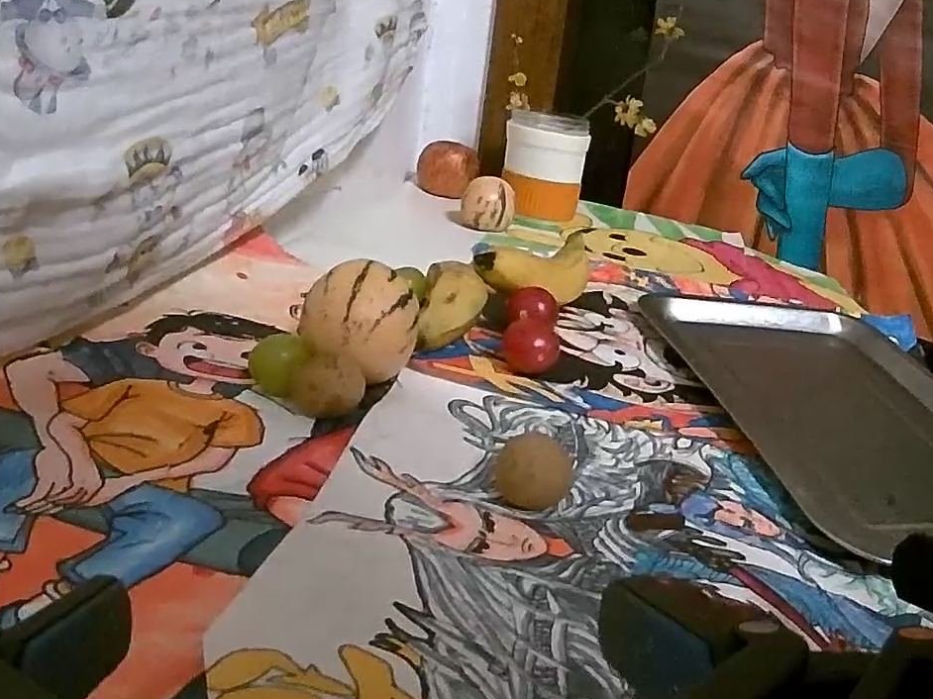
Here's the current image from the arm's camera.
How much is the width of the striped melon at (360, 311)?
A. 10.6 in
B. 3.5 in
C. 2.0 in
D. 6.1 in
C
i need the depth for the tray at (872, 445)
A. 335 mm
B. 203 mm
A
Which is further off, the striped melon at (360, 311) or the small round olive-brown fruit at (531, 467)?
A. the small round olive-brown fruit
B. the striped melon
B
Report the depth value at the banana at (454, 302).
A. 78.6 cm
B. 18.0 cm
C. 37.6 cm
C
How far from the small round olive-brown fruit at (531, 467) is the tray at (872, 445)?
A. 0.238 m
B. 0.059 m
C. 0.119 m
A
